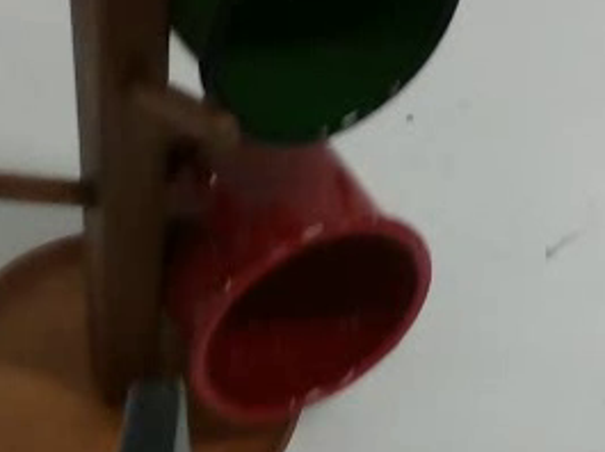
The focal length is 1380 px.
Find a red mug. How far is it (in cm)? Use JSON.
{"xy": [295, 284], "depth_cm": 55.7}
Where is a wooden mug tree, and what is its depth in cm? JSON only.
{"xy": [49, 348], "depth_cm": 56.7}
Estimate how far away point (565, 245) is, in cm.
64.1
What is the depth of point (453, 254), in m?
0.633
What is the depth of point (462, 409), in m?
0.582
